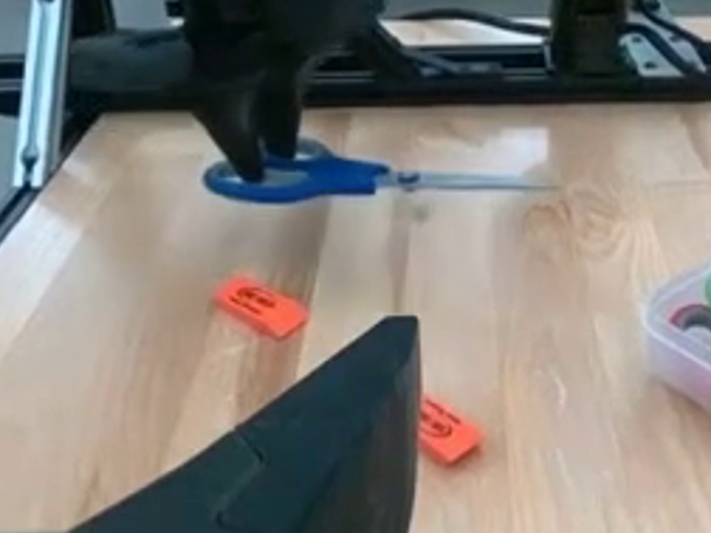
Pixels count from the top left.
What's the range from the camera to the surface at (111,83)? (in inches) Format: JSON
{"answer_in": 16.5}
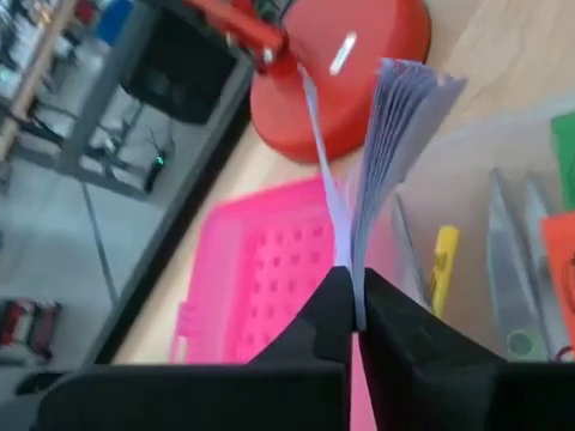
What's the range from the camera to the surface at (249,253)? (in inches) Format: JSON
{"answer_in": 11.1}
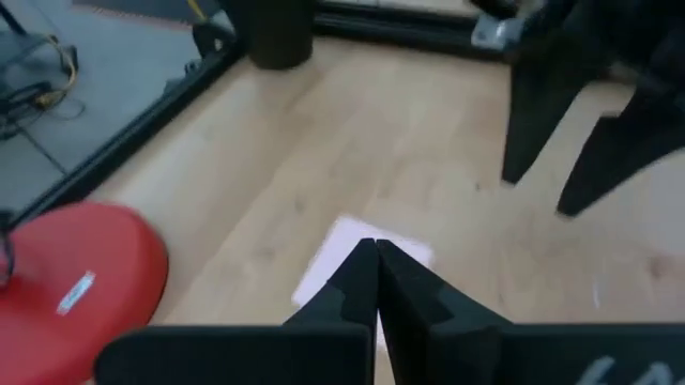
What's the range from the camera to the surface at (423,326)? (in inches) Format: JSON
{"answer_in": 2.4}
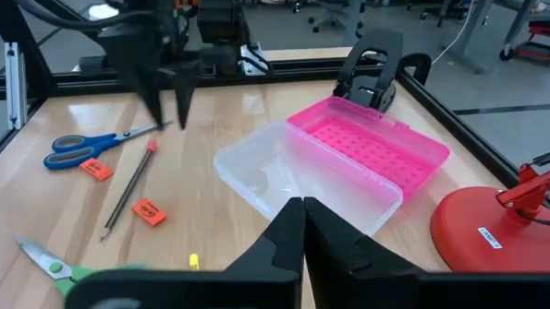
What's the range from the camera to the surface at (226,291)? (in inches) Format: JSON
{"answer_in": 1.4}
